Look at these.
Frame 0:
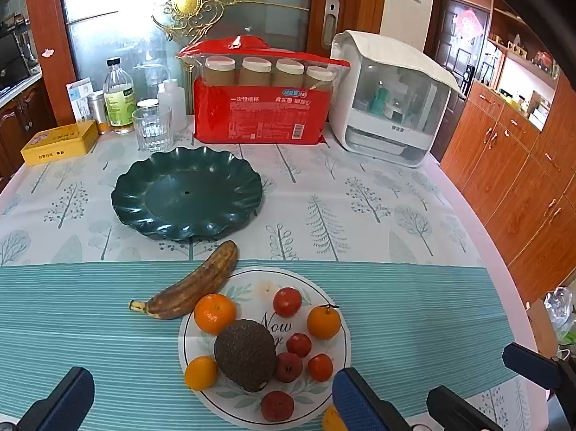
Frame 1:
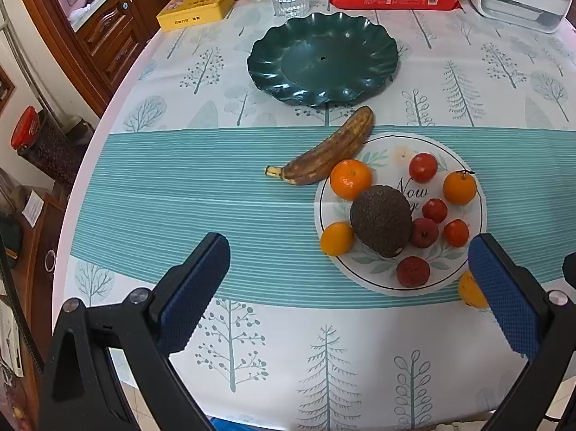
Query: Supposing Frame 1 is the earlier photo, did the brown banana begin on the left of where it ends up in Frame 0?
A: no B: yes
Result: A
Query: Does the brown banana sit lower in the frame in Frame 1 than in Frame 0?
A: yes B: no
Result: B
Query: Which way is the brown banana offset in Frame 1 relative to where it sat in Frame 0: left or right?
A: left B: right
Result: B
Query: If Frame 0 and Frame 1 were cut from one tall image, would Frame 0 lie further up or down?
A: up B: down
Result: A
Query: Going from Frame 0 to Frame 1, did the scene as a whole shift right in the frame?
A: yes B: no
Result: A
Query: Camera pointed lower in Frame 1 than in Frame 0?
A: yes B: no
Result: A
